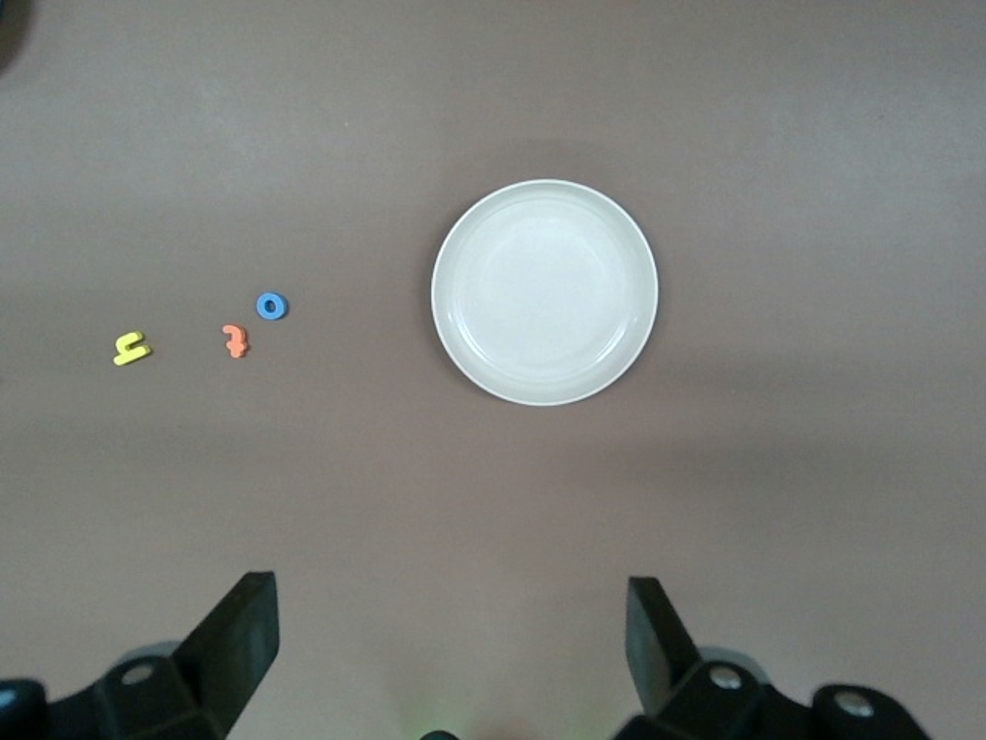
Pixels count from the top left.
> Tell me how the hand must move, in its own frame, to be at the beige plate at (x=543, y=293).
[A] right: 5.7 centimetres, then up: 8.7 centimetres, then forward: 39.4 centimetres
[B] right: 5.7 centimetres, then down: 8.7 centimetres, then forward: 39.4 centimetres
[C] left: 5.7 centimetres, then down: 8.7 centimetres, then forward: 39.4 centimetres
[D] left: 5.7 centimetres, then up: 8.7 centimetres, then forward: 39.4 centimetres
[A] right: 5.7 centimetres, then up: 8.7 centimetres, then forward: 39.4 centimetres
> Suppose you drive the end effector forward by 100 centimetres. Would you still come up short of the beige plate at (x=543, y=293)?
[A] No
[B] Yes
[A] No
